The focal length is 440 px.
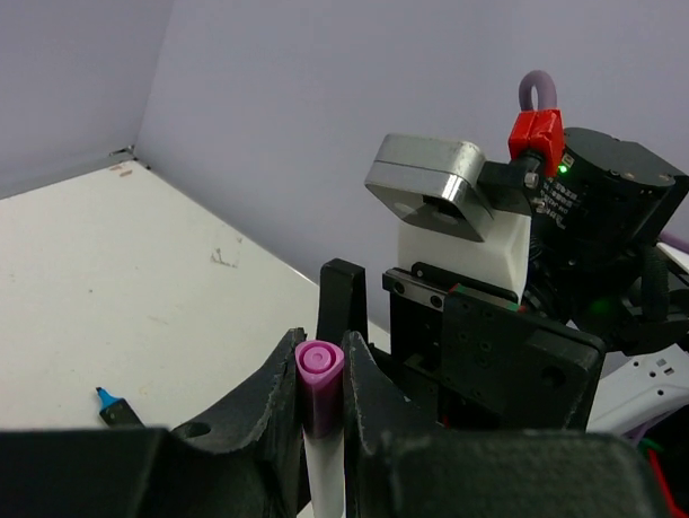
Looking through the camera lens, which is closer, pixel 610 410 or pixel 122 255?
pixel 610 410

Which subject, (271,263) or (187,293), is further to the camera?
(271,263)

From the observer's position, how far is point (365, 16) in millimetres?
642

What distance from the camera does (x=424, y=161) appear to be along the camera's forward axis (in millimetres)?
151

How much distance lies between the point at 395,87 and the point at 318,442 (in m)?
0.627

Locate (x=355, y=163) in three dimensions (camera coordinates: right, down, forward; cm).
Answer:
(1.9, -16.0, 73.7)

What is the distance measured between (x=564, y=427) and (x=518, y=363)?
2.4 centimetres

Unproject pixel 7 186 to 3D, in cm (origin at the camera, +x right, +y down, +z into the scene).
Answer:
(-47.9, -10.2, 63.2)

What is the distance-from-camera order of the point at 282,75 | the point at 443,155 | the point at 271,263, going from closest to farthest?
the point at 443,155 < the point at 282,75 < the point at 271,263

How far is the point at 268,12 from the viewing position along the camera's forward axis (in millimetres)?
685

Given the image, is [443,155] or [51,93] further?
[51,93]

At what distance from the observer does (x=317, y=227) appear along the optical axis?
809 millimetres

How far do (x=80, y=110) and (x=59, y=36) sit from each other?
0.126 metres

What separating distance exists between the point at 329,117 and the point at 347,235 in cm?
20.4

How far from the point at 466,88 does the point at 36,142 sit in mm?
629

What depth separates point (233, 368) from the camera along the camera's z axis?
1.891ft

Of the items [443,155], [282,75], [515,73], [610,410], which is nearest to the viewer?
[443,155]

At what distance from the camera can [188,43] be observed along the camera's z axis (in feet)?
2.451

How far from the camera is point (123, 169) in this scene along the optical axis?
2.550ft

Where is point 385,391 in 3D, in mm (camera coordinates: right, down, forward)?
(9, 28, 91)

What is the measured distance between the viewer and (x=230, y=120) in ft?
2.560

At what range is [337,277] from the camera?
199 millimetres

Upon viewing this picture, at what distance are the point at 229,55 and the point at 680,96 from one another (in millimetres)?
662
